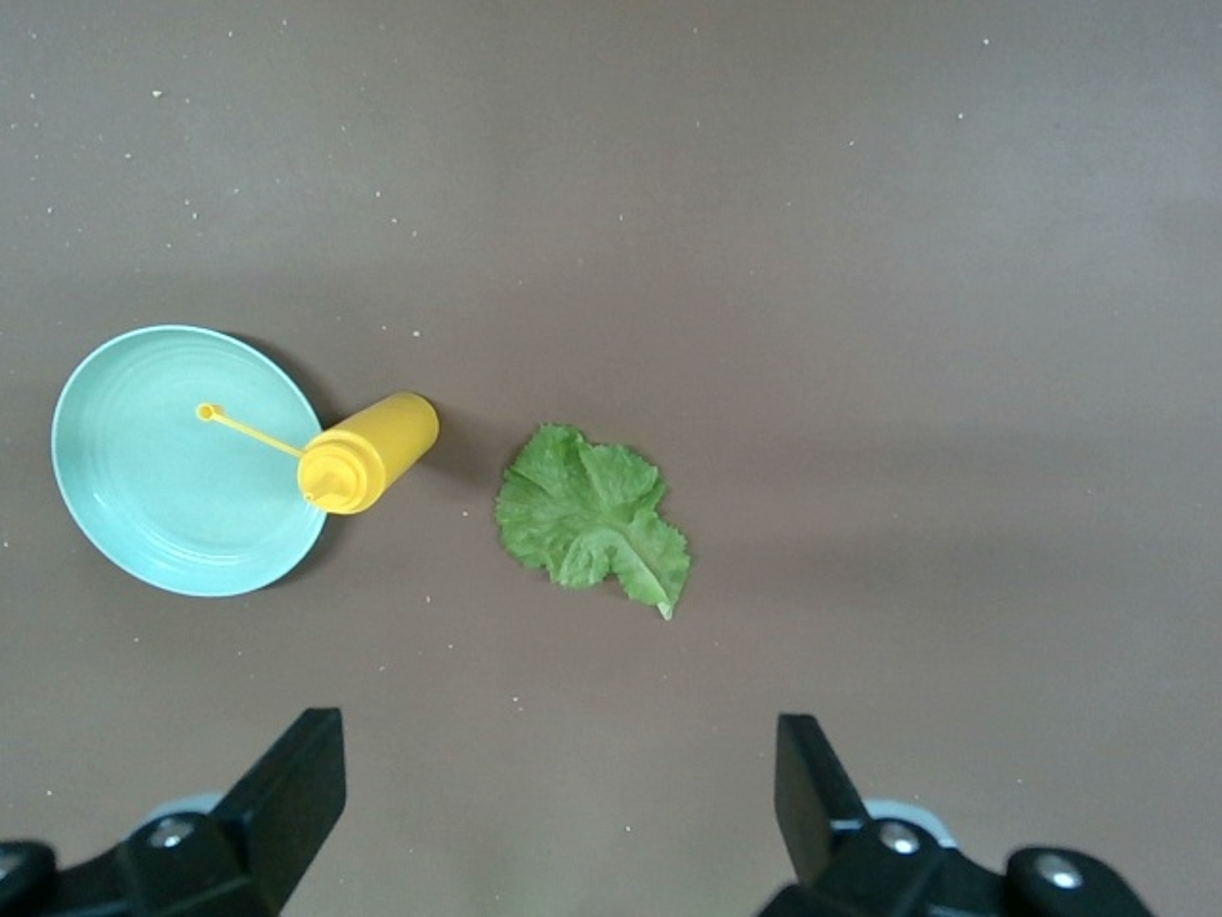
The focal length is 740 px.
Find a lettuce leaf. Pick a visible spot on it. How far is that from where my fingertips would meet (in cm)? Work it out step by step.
Where the fingertips would meet: at (567, 731), depth ≈ 16.4 cm
Lettuce leaf: at (589, 516), depth ≈ 54.4 cm
Ahead = object depth − fingertip depth = 54.4 − 16.4 = 38.0 cm
Right of the fingertips ≈ -0.9 cm
Down from the fingertips ≈ -2.0 cm
Straight-line distance = √(ahead² + right² + down²) = √(38.0² + (-0.9)² + (-2.0)²) = 38.1 cm
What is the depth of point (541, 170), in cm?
49.4
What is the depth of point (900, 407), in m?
0.529
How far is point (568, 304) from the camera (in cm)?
51.6
